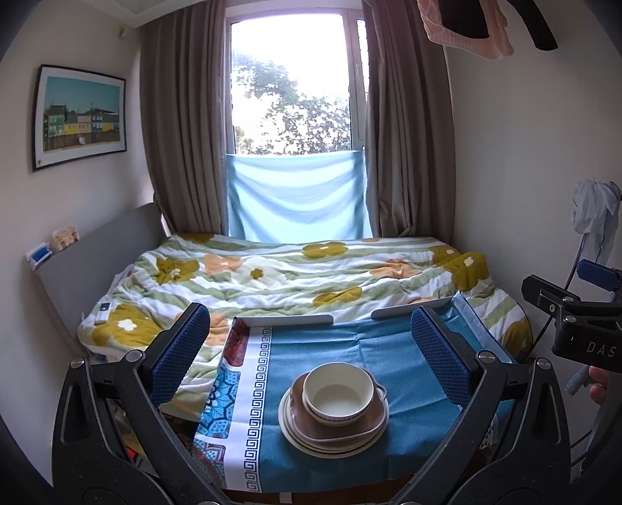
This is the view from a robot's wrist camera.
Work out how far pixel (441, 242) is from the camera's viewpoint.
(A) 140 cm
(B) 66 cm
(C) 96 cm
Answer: A
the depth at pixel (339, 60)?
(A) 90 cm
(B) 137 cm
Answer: B
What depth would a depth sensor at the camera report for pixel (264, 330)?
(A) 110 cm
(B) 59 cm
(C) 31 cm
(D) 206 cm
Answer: B
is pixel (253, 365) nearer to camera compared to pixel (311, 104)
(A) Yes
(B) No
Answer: A
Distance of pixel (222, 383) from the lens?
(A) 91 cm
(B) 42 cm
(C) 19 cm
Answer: B
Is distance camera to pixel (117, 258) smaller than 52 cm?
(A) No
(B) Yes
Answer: A
